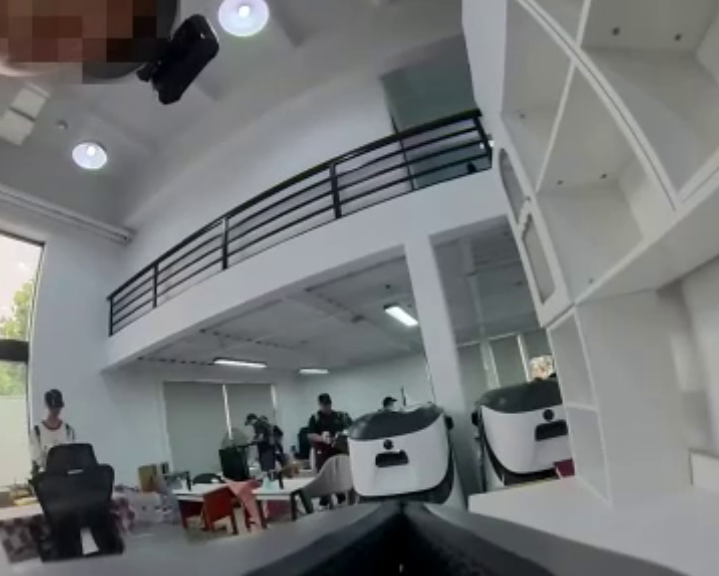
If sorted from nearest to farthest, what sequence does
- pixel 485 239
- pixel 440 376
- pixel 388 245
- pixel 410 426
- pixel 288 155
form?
1. pixel 410 426
2. pixel 440 376
3. pixel 388 245
4. pixel 485 239
5. pixel 288 155

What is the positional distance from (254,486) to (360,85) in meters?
4.839

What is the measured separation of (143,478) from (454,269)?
18.048 feet

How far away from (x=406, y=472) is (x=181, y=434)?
17.917 ft

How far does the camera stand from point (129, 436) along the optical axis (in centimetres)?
419.0

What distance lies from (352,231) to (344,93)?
223.0 centimetres

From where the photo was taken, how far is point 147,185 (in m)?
4.830

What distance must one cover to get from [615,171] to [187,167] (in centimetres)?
528.1

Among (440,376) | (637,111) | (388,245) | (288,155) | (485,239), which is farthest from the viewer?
(288,155)

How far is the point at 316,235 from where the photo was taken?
2.821 metres

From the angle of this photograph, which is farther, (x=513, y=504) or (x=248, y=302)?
(x=248, y=302)

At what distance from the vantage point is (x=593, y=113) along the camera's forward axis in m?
0.467

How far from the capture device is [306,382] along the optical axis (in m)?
6.170

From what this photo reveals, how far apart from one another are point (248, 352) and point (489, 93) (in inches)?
194.90

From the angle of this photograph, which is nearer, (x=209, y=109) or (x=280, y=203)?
(x=280, y=203)

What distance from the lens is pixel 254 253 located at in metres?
3.350

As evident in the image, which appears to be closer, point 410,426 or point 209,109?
point 410,426

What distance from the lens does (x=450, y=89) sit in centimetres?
390.0

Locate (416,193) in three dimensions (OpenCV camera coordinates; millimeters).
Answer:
(460, -798, 2523)

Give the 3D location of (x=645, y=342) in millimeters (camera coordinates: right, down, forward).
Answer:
(661, 93, 513)

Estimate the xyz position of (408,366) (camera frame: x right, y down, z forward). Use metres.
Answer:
(0.876, 1.400, 5.271)

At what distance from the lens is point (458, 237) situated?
2.447 metres

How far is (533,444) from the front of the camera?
108.0 cm
